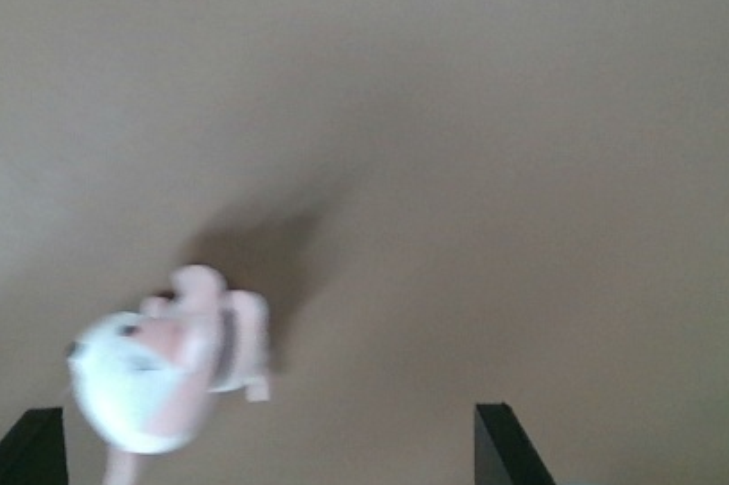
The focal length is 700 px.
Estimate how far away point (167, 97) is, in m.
0.60
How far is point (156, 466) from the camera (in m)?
0.74
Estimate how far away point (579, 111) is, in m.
0.58
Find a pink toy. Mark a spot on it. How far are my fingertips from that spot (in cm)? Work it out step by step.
Where the fingertips would meet: pixel (270, 416), depth ≈ 16.4 cm
Pink toy: pixel (151, 371), depth ≈ 51.8 cm
Forward = object depth − fingertip depth = 51.8 − 16.4 = 35.4 cm
Right of the fingertips ≈ -11.2 cm
Down from the fingertips ≈ 9.6 cm
Distance = √(forward² + right² + down²) = √(35.4² + (-11.2)² + 9.6²) = 38.4 cm
